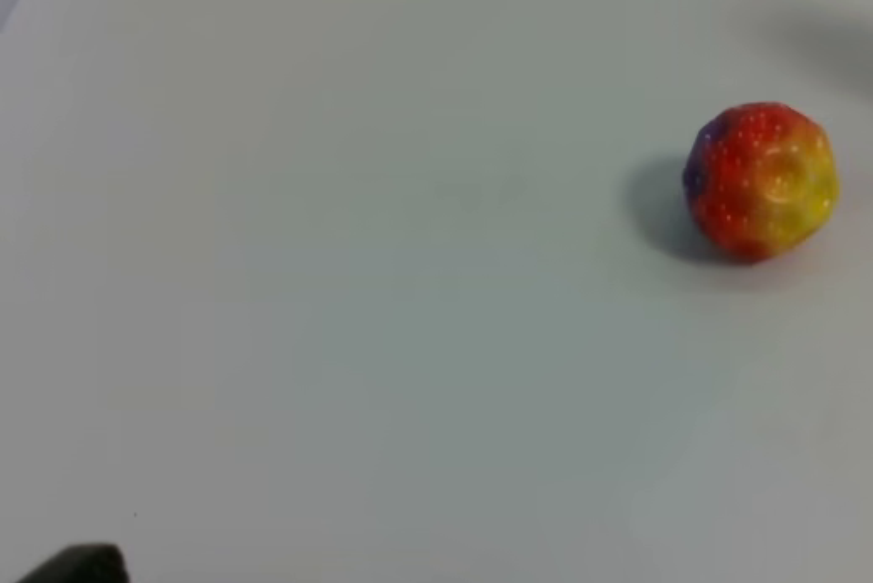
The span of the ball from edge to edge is 6.3 cm.
